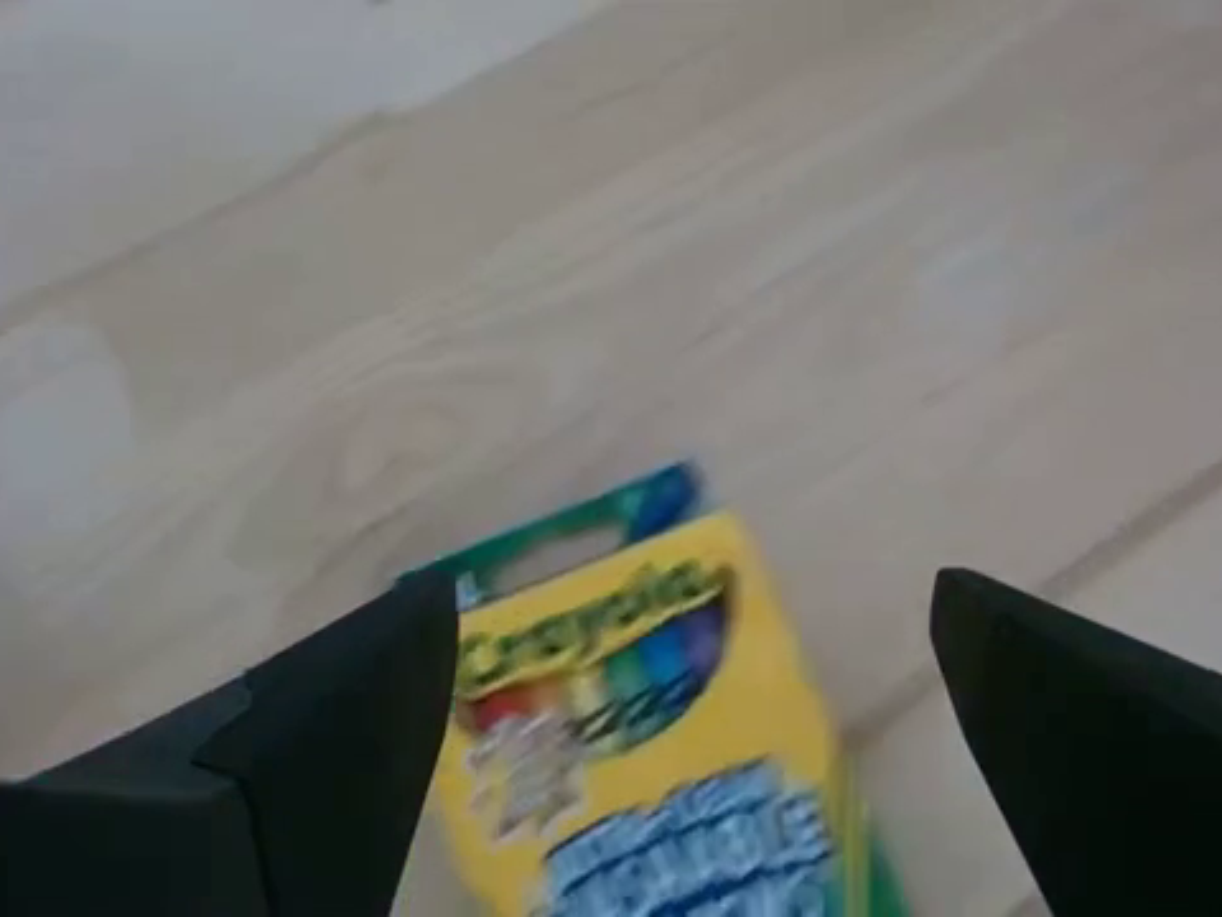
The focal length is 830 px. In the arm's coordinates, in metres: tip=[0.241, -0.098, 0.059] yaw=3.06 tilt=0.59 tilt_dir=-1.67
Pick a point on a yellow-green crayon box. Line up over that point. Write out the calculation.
Yellow-green crayon box: pixel (645, 785)
Going straight down, the gripper lands at: (677, 630)
Error right in the picture: about -0.007 m
Error up in the picture: about -0.028 m
Picture right, in the arm's axes = (cos(yaw), sin(yaw)) = (cos(3.06), sin(3.06)) = (-0.997, 0.082)
Picture up, in the arm's axes = (-sin(yaw), cos(yaw)) = (-0.082, -0.997)
Move = error right * picture right + error up * picture up = -0.007 * (-0.997, 0.082) + (-0.028) * (-0.082, -0.997) = (0.009, 0.027) m
New position = tip + move = (0.241, -0.098) + (0.009, 0.027) = (0.250, -0.071) m
Distance to move = sqrt(0.009^2 + 0.027^2) = 0.028 m
Lined up before moving (within 0.02 m)? 0.028 >= 0.02, so no
